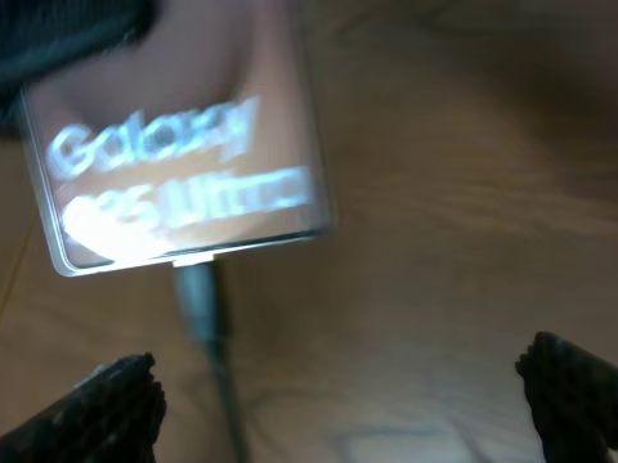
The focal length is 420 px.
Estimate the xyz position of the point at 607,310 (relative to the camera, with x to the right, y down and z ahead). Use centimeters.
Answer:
(23.3, 6.2, 31.5)

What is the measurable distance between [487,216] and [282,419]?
288mm

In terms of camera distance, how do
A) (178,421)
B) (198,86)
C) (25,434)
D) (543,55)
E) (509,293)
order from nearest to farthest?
(25,434)
(198,86)
(509,293)
(543,55)
(178,421)

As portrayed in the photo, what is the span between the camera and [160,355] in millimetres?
546

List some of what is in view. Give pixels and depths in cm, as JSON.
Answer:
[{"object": "phone", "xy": [174, 167], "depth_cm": 10.9}]

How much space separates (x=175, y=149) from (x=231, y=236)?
2.6 centimetres

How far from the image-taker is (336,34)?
1.773ft

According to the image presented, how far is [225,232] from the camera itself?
11.1cm

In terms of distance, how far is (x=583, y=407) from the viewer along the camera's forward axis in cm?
6.4

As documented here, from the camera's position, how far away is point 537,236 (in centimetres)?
35.4

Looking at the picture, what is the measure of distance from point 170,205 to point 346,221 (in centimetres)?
35.5

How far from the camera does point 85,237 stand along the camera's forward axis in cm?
11.3

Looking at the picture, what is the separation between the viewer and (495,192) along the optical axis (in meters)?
0.383

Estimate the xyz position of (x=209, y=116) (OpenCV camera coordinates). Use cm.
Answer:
(-2.5, -2.9, 10.8)

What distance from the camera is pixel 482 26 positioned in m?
0.436

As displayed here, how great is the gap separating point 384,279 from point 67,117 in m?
0.345

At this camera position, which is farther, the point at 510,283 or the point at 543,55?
the point at 543,55

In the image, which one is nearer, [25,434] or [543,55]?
[25,434]
